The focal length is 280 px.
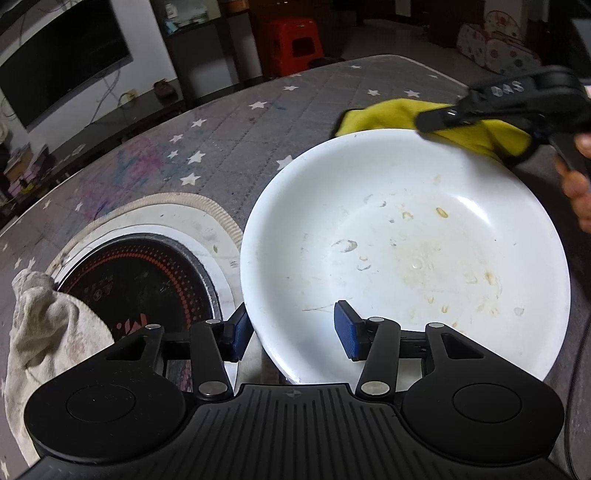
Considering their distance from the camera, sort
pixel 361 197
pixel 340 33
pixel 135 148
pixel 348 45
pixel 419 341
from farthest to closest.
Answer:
pixel 340 33, pixel 348 45, pixel 135 148, pixel 361 197, pixel 419 341

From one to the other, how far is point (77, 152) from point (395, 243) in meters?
1.972

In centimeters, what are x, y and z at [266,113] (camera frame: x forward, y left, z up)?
(41.4, 4.5, 20.9)

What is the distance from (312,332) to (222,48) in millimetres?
2064

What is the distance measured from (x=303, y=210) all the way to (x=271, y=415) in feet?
0.486

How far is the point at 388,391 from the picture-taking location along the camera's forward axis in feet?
0.198

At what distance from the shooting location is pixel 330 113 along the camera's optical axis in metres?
0.390

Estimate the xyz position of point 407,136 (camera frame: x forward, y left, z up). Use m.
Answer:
(0.201, -0.093, 0.087)

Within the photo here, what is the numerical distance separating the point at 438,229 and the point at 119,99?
2.336 metres

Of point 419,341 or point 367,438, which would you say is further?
point 419,341

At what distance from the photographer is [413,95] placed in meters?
0.408

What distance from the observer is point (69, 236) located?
0.332 m

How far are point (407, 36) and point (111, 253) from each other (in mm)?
3993

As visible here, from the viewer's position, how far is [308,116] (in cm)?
39.2

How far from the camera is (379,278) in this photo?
0.176 metres

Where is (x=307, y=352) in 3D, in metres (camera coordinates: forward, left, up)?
(0.127, -0.006, -0.053)

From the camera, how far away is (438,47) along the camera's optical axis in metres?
2.387

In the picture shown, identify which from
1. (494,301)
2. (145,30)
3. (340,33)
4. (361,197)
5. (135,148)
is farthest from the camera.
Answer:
(340,33)

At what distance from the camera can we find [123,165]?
405mm

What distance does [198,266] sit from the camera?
249mm

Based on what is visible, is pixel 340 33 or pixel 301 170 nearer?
pixel 301 170

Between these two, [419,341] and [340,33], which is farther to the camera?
[340,33]

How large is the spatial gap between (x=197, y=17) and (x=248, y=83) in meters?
0.751
